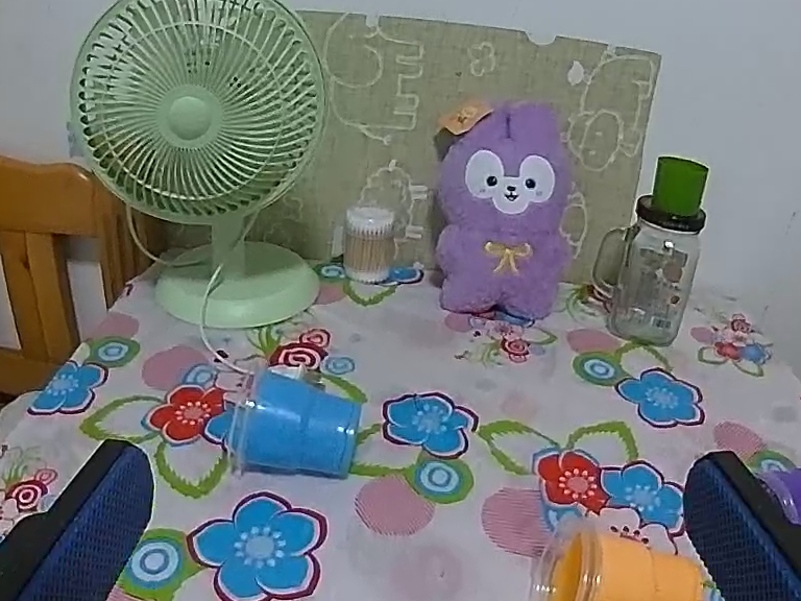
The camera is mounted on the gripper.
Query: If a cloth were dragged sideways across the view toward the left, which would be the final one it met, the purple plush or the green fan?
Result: The green fan
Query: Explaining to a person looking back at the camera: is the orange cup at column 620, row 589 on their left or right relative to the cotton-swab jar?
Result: Left
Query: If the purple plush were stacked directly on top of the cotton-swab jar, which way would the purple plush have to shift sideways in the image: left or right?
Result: Left
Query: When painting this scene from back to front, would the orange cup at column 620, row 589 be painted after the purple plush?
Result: Yes
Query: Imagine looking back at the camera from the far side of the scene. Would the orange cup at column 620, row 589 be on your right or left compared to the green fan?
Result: Left
